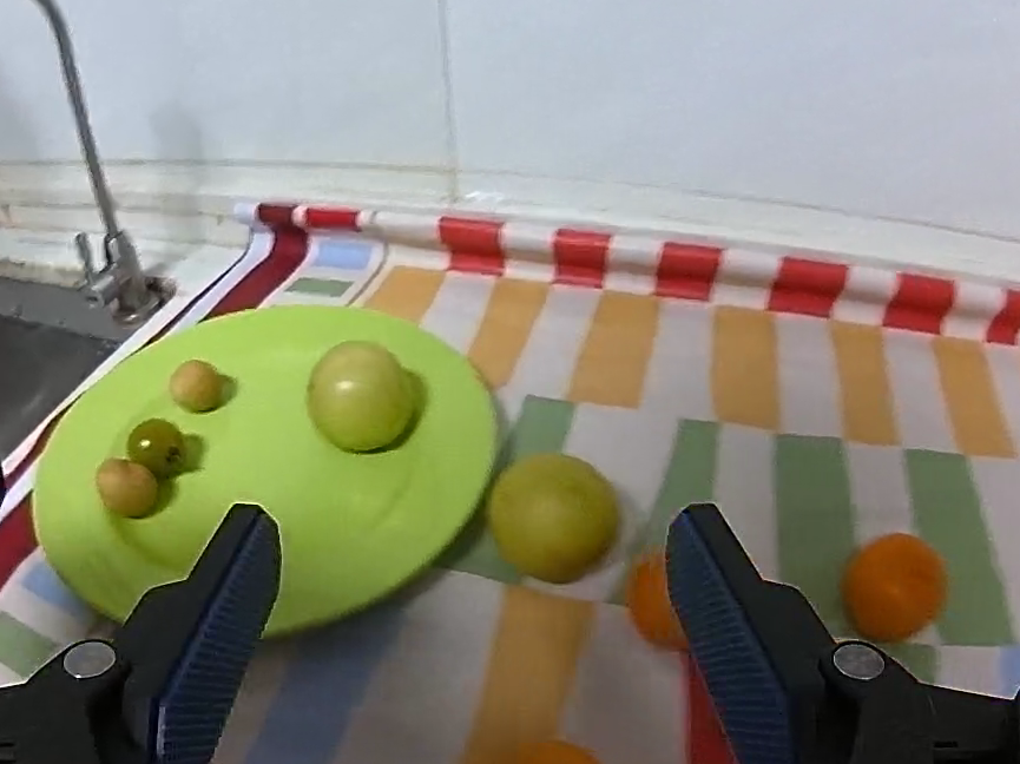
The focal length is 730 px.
Someone directly behind the camera, looking where it looks, wants to face the orange fruit at (x=890, y=579). Should they turn left or right? -> Right.
If every pixel's x is replaced by the image width minus x, which side of the large yellow-green round fruit at (x=551, y=505) does the orange fruit at (x=890, y=579) land on, right or left? -> Left.
